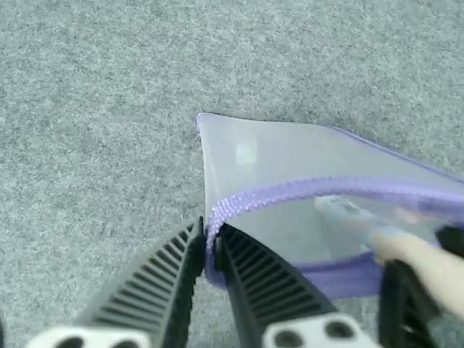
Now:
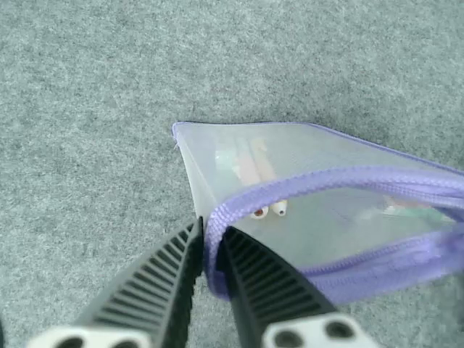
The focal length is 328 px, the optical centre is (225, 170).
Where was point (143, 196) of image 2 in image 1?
[164, 180]
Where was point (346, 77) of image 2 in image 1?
[367, 82]
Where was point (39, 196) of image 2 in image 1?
[63, 172]
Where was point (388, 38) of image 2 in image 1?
[410, 48]
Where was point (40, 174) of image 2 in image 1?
[66, 151]
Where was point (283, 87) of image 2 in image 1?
[307, 86]
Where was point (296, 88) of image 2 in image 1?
[319, 88]
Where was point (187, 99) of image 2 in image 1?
[213, 91]
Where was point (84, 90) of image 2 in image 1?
[115, 74]
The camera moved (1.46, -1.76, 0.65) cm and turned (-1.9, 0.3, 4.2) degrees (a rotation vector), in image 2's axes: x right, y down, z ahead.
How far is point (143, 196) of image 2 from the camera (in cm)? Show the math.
Match in image 1: (164, 180)
Lens distortion: small
Corrected for the turn = (164, 180) rotated by (1.9, -0.3, -4.2) degrees = (163, 174)
Disparity in y = 174 − 196 = -22 px
Pixels from centre = 174 − 170 = 4 px
Depth = (focal length × move down − pixels from centre × move ahead) ÷ disparity = (328 × (-1.76) − 4 × 0.65) ÷ (-22) = (-577.28 − 2.6) ÷ (-22) = -579.88 ÷ (-22) = 26.4 cm
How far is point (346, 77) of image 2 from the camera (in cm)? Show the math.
Match in image 1: (367, 82)
Lens distortion: small
Corrected for the turn = (367, 82) rotated by (1.9, -0.3, -4.2) degrees = (359, 60)
Disparity in y = 60 − 77 = -17 px
Pixels from centre = 60 − 170 = -110 px
Depth = (focal length × move down − pixels from centre × move ahead) ÷ disparity = (328 × (-1.76) − (-110) × 0.65) ÷ (-17) = (-577.28 − (-71.5)) ÷ (-17) = -505.78 ÷ (-17) = 29.8 cm
